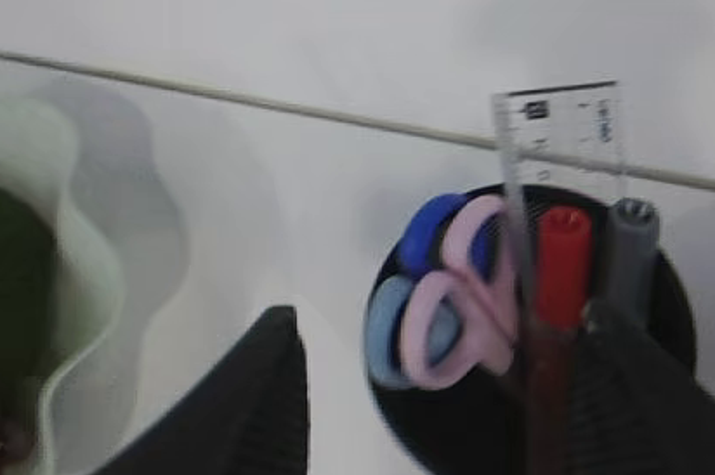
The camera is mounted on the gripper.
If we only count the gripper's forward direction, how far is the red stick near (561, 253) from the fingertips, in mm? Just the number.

76

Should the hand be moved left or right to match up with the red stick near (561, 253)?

right

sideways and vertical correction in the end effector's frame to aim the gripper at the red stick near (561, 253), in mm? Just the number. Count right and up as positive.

(32, -35)

